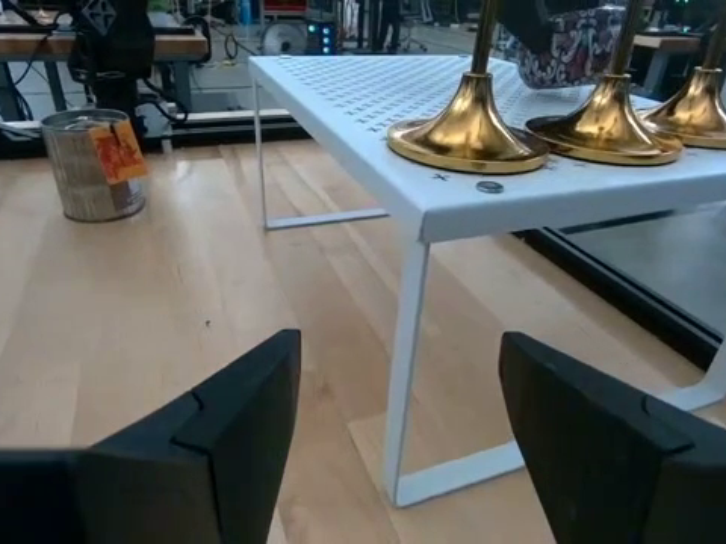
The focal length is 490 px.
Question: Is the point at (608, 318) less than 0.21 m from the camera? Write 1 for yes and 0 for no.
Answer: 0

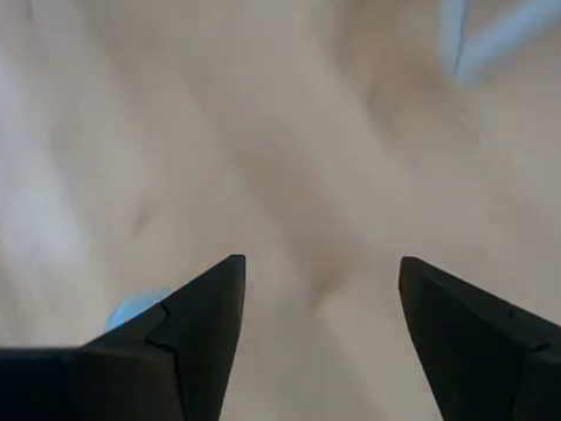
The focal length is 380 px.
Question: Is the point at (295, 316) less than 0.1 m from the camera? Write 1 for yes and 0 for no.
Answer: 0

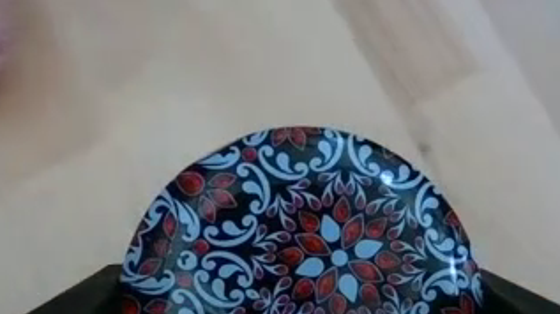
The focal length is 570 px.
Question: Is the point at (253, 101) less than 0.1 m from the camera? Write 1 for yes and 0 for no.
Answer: 0

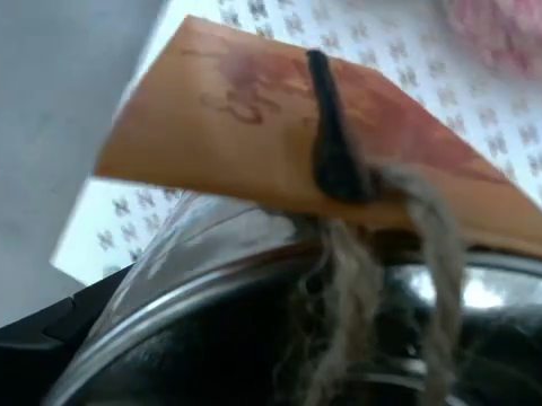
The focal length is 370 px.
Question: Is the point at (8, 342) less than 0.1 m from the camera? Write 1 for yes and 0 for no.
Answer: 1

